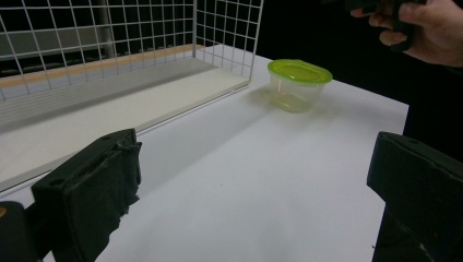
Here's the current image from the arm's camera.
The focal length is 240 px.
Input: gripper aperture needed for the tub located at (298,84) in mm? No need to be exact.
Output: Roughly 84 mm
